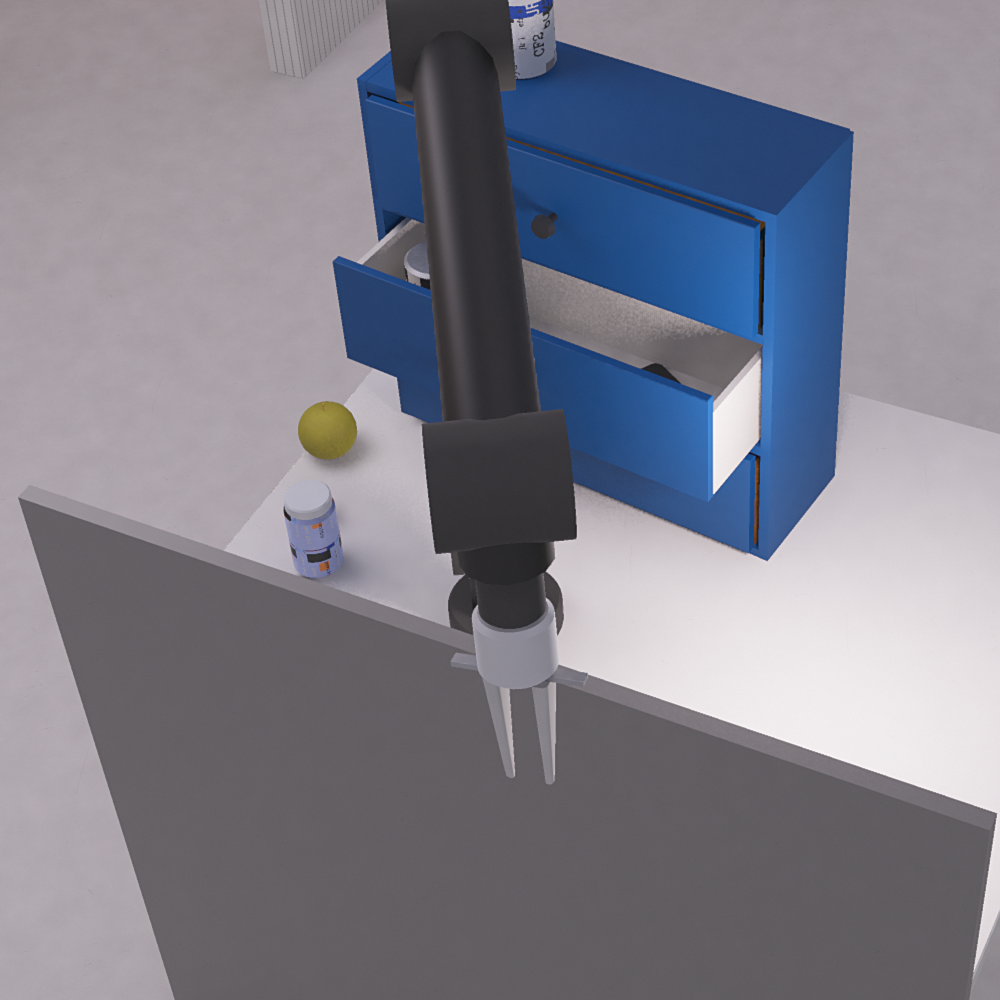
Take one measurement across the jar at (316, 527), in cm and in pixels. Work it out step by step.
Actual span ~ 5.9 cm
Edges: (288, 532), (338, 524)
Apparent span = sqrt((338 - 288)**2 + (532 - 524)**2) = 51 px
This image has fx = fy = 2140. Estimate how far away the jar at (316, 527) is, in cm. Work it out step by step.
Distance = focal length * actual span / apparent span = 2140 * 5.9 / 51 = 247.6 cm
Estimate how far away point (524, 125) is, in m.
2.29
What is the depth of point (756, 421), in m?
2.36
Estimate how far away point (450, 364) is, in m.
1.67
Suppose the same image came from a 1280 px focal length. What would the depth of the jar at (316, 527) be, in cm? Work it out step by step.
Distance = focal length * actual span / apparent span = 1280 * 5.9 / 51 = 148.1 cm
